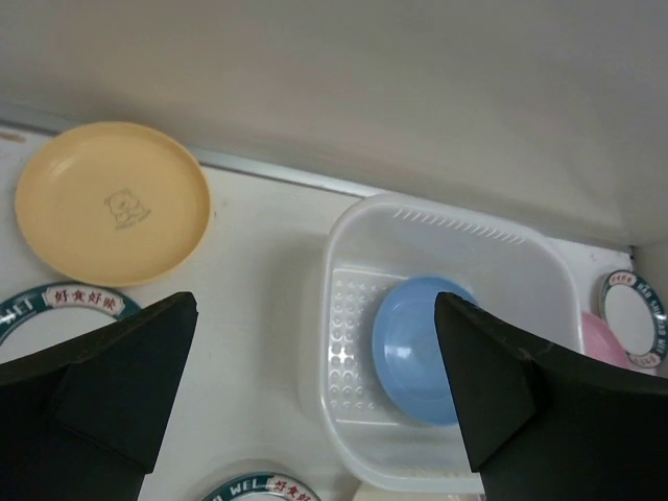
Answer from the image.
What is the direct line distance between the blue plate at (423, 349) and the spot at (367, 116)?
318 mm.

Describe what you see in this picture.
My two black gripper fingers are over a white surface with several plates on it, including a yellow one and some with patterned rims, and a translucent plastic bin holding a blue plate.

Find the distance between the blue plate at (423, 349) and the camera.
567 mm.

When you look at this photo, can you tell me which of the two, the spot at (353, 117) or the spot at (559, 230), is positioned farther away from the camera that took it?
The spot at (559, 230).

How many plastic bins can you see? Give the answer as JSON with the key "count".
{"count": 1}

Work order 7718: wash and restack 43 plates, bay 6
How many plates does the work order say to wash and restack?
43 plates

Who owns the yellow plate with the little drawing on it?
I can't tell from the photo who owns it.

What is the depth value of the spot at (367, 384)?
525 mm.

